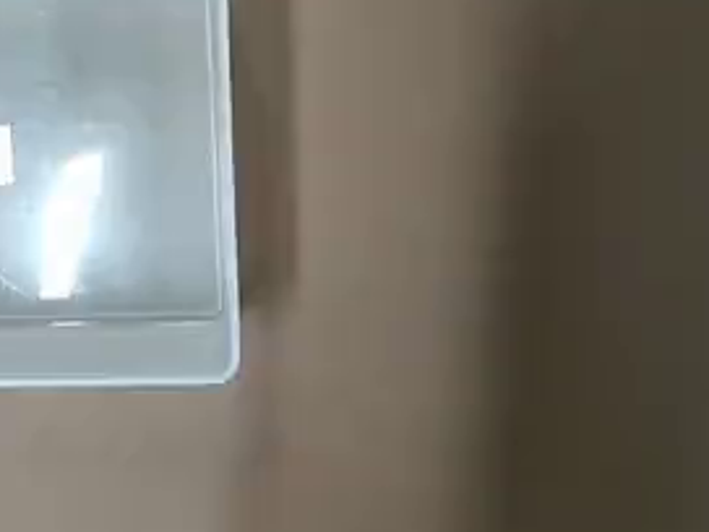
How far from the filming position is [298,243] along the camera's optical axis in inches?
24.45

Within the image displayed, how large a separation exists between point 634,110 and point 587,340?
139mm

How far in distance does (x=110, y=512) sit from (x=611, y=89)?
1.322ft

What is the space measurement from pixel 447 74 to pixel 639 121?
11.5 centimetres

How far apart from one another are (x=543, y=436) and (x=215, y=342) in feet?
0.72

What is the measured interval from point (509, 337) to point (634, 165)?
0.12 metres

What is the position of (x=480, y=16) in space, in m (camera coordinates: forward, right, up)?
(0.606, 0.071, 0.145)

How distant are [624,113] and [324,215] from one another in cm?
18.3

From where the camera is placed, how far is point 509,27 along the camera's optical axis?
0.61 metres

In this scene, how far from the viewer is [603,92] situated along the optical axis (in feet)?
2.03

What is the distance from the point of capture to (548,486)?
657mm

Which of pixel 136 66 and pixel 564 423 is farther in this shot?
pixel 564 423

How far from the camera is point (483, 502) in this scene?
65.7 cm

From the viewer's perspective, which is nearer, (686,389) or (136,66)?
(136,66)

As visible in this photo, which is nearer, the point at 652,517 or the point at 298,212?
the point at 298,212

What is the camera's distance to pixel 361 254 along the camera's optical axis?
625mm

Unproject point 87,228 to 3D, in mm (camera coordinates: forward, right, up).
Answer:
(609, -165, 23)

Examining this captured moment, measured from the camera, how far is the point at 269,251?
0.62 m

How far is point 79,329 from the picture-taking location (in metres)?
0.61

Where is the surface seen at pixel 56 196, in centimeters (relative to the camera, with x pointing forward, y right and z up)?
(60.5, -18.4, 4.3)

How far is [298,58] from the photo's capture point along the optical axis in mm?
602
